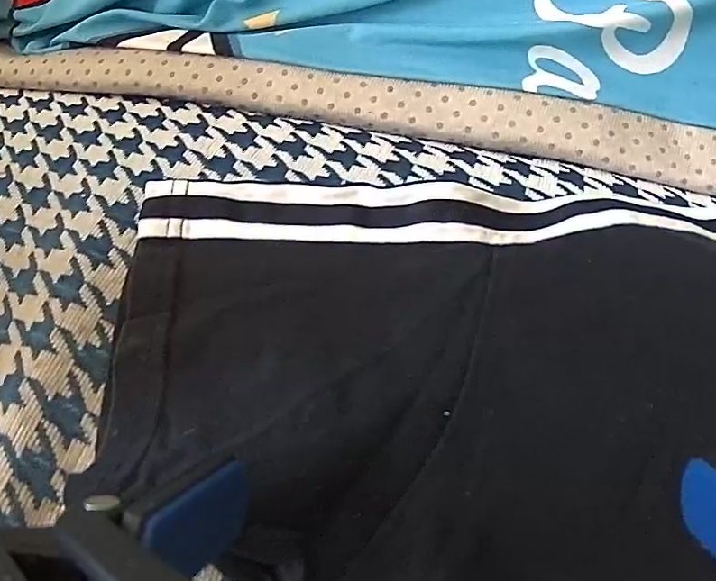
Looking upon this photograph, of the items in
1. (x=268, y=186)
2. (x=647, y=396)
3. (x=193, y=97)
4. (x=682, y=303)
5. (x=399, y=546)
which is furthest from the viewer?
(x=193, y=97)

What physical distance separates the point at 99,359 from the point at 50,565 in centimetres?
14.0

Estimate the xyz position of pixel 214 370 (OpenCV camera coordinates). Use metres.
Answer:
(-0.045, 0.025, 0.207)

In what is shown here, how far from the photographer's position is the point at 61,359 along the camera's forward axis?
0.691ft

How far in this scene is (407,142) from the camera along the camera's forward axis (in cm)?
30.9

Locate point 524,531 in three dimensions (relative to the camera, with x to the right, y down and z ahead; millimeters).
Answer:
(44, 65, 170)

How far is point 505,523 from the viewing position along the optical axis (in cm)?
17.2

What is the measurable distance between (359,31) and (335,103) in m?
0.04

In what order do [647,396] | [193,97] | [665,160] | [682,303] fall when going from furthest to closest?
1. [193,97]
2. [665,160]
3. [682,303]
4. [647,396]

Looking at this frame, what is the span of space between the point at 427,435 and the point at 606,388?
2.35 inches

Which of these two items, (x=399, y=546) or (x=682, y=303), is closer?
(x=399, y=546)

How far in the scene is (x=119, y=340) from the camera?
0.22 m

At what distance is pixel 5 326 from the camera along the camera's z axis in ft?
0.74

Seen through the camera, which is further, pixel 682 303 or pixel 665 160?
pixel 665 160

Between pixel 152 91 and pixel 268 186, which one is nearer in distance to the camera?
pixel 268 186

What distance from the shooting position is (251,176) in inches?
11.10

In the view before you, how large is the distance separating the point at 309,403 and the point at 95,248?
115 mm

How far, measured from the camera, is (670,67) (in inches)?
11.32

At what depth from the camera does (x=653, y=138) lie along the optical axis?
290mm

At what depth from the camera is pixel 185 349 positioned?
214mm

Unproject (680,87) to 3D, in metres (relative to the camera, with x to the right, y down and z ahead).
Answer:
(0.154, -0.101, 0.290)

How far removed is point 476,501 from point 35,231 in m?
0.20

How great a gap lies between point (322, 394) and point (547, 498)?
0.234 ft
